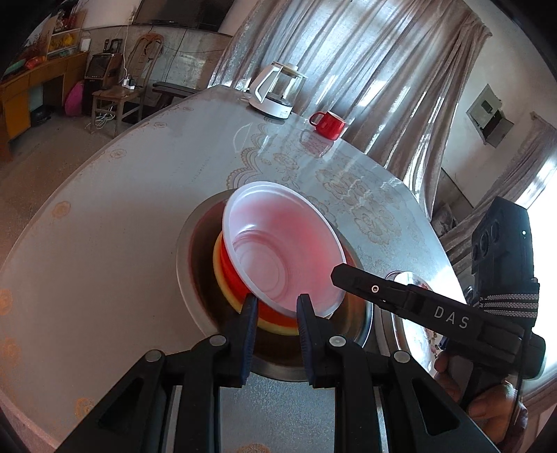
Distance of the yellow bowl @ x=226, y=289 from the lens, in inches?
5.0
What depth does the camera see the point at x=293, y=129 at, in inches?
22.3
Estimate how far from the lens the table @ x=104, y=223 is. Answer in inches.
6.3
Find the depth of the point at x=394, y=170. Answer in inches.
63.5
How much more distant than the wide metal basin @ x=190, y=251 is the point at x=211, y=80, in inches?
49.2
Estimate how far the wide metal basin @ x=190, y=251 lies from the yellow bowl @ x=226, y=289 in the physical scene. Answer in inches.
1.4
